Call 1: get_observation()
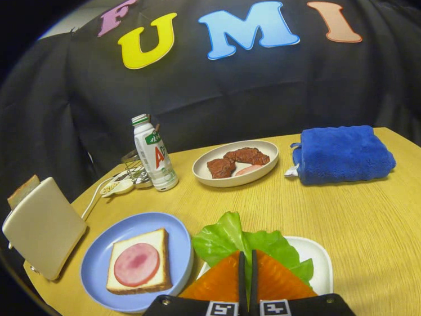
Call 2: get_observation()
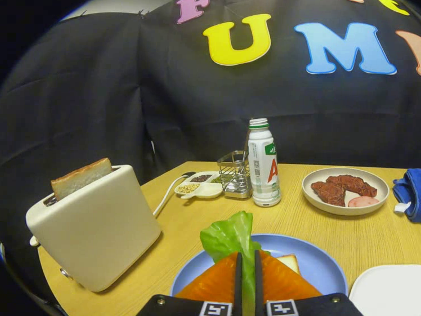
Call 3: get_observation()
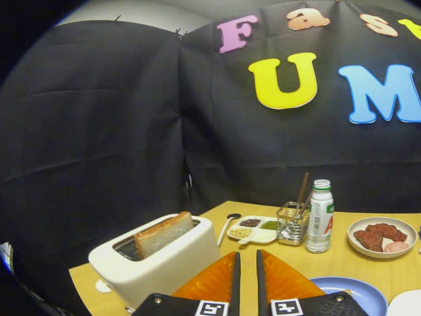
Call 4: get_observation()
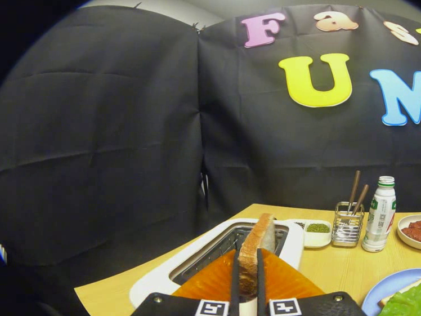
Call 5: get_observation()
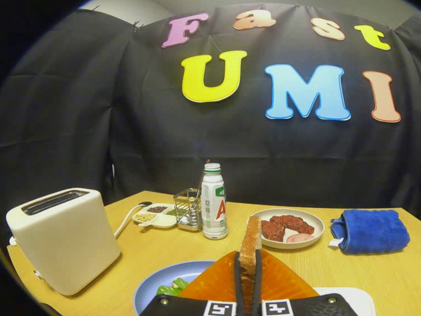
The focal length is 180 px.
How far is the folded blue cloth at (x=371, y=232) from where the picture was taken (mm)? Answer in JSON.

{"estimate_mm": 237}

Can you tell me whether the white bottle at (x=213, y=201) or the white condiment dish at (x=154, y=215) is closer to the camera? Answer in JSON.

{"estimate": "white bottle"}

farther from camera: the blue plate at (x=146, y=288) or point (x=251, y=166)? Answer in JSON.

{"estimate": "point (x=251, y=166)"}

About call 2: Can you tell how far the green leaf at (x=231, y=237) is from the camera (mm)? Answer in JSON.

{"estimate_mm": 147}

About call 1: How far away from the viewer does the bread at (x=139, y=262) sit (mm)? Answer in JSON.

{"estimate_mm": 183}

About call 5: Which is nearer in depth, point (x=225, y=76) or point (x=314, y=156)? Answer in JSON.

{"estimate": "point (x=314, y=156)"}

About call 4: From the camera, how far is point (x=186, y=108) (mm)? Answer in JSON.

{"estimate_mm": 963}

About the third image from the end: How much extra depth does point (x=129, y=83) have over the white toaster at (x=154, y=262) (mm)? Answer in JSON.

{"estimate_mm": 711}

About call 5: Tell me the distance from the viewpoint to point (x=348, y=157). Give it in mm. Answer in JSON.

{"estimate_mm": 599}

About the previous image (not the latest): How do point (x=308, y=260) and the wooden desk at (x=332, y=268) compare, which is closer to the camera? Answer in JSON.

{"estimate": "wooden desk at (x=332, y=268)"}

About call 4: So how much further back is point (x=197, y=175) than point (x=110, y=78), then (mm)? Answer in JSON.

{"estimate_mm": 318}

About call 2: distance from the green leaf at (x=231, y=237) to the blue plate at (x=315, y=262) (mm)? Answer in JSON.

{"estimate_mm": 127}

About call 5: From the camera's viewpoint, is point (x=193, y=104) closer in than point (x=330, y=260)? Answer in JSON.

{"estimate": false}

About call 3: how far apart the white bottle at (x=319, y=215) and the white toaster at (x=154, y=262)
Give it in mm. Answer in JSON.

{"estimate_mm": 329}

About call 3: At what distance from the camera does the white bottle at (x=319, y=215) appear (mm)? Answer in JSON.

{"estimate_mm": 316}

